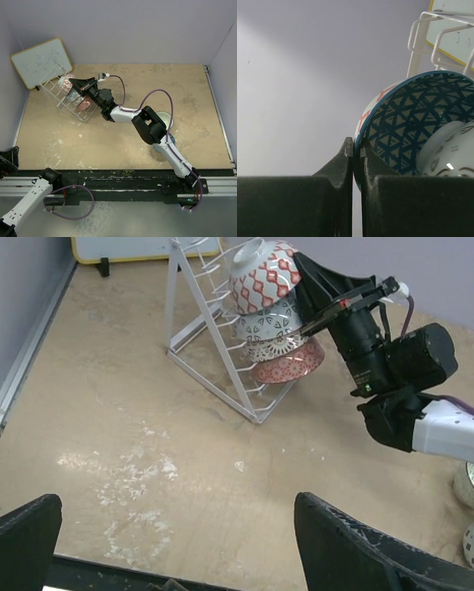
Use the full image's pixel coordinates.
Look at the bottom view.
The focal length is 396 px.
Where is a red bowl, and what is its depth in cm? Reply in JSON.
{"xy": [286, 367], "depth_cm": 57.1}
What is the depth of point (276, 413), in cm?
67.3
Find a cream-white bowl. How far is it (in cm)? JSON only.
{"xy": [272, 325], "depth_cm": 53.7}
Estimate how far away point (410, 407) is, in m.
0.50
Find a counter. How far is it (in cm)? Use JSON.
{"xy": [174, 451], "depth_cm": 58.7}
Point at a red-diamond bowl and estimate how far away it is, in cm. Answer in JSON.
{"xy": [263, 271], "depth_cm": 50.1}
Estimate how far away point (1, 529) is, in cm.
10.6
